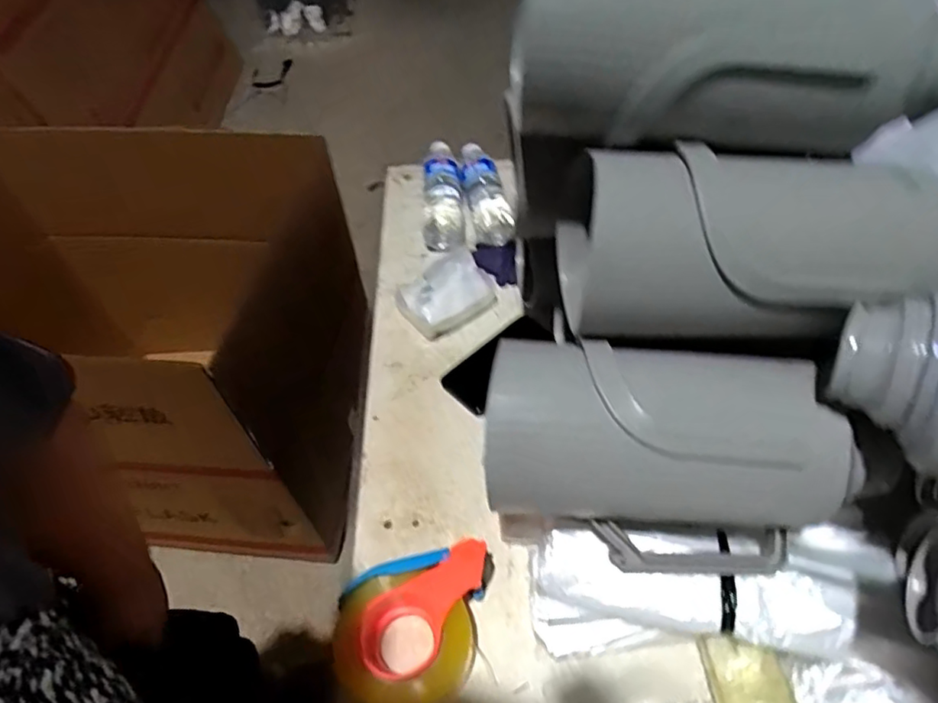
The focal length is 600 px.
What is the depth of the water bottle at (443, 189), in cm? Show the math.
Edge pixels: (441, 140), (441, 252)
Physical size: about 18.6 cm
Apparent size = 252 - 140 = 112 px
Distance = focal length * physical size / apparent size = 600 * 18.6 / 112 = 99.6 cm
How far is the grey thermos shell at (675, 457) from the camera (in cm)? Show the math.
Edge pixels: (485, 440), (863, 476)
Physical size: about 35.0 cm
Apparent size = sqrt((863 - 485)^2 + (476 - 440)^2) = 380 px
Distance = focal length * physical size / apparent size = 600 * 35.0 / 380 = 55.3 cm
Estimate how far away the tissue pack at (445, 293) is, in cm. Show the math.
Edge pixels: (411, 324), (483, 270)
Physical size: about 12.8 cm
Apparent size = sqrt((483 - 411)^2 + (324 - 270)^2) = 90 px
Distance = focal length * physical size / apparent size = 600 * 12.8 / 90 = 85.3 cm
